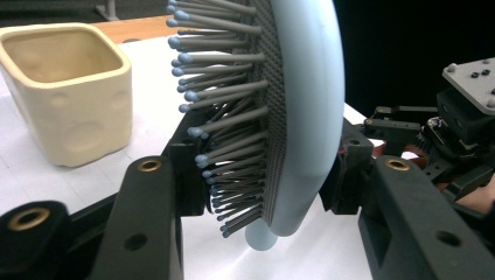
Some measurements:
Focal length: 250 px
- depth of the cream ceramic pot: 18.5 centimetres
